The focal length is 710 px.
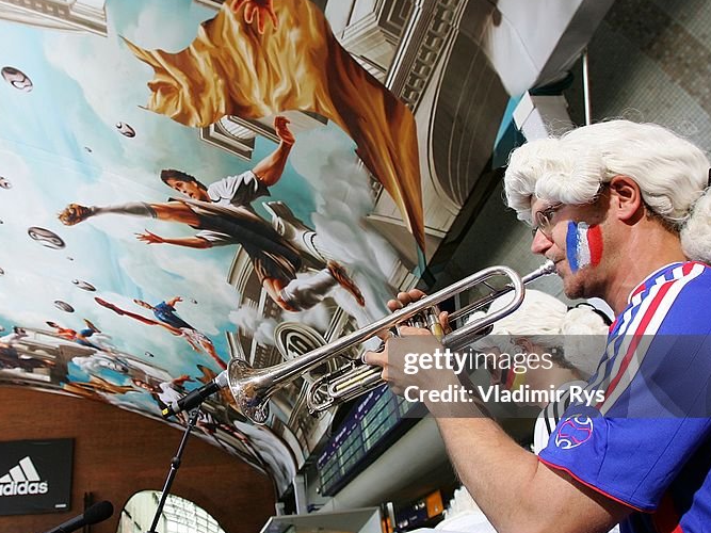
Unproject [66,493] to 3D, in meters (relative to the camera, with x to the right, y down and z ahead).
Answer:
(-7.53, 5.91, 17.91)

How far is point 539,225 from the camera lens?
1.24 metres

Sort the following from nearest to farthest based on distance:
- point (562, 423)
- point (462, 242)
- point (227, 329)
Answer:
point (562, 423) < point (462, 242) < point (227, 329)

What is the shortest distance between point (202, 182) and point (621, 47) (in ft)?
15.3

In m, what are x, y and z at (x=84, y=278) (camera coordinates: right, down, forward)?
(-4.27, 0.20, 10.80)

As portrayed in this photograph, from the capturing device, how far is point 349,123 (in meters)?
5.35

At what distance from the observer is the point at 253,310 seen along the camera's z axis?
9559mm

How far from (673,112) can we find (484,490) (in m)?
2.92

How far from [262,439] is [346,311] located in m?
8.78

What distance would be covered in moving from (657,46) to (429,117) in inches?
66.7

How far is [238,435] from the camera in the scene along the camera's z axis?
1692 centimetres

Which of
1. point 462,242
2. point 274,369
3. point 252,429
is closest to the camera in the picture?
point 274,369

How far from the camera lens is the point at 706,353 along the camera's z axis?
90 centimetres

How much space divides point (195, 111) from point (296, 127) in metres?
1.03

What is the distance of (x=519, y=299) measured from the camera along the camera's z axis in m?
1.91

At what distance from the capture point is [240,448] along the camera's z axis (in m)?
18.2

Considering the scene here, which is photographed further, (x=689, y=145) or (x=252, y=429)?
(x=252, y=429)

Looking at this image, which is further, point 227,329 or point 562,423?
point 227,329

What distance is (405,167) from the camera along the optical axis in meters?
5.32

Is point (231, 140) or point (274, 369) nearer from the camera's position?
point (274, 369)

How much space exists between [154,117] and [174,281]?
13.0 ft

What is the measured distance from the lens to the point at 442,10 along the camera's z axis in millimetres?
4162

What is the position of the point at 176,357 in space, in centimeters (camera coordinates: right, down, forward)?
(-335, 171, 1300)
